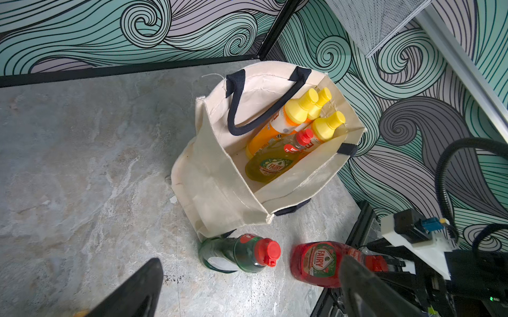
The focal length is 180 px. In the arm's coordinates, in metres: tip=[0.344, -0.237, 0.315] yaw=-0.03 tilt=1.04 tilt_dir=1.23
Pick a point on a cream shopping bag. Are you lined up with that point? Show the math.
Cream shopping bag: at (220, 170)
Going straight down, the gripper lands at: (175, 263)
Error right in the image ≈ 0.005 m
Error up in the image ≈ 0.090 m
Image right, in the arm's axes = (cos(yaw), sin(yaw)) = (cos(-0.03), sin(-0.03)) = (1.000, -0.030)
Image up, in the arm's axes = (-sin(yaw), cos(yaw)) = (0.030, 1.000)
Move = error right · image right + error up · image up = 0.005 · (1.000, -0.030) + 0.090 · (0.030, 1.000) = (0.008, 0.090) m
Goal = tip + move = (0.344, -0.237) + (0.008, 0.090) = (0.352, -0.147) m
Length of the move = √(0.008² + 0.090²) = 0.090 m
Lined up (within 0.02 m)? 0.090 ≥ 0.02, so no
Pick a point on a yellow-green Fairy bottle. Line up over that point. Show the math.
Yellow-green Fairy bottle: at (270, 164)
Going straight down, the gripper lands at: (175, 263)
Error right in the image ≈ 0.172 m
Error up in the image ≈ 0.201 m
Image right, in the arm's axes = (cos(yaw), sin(yaw)) = (cos(-0.03), sin(-0.03)) = (1.000, -0.030)
Image up, in the arm's axes = (-sin(yaw), cos(yaw)) = (0.030, 1.000)
Move = error right · image right + error up · image up = 0.172 · (1.000, -0.030) + 0.201 · (0.030, 1.000) = (0.178, 0.196) m
Goal = tip + move = (0.344, -0.237) + (0.178, 0.196) = (0.522, -0.041) m
Length of the move = √(0.178² + 0.196²) = 0.265 m
Lined up before the move (within 0.02 m)? 0.265 ≥ 0.02, so no
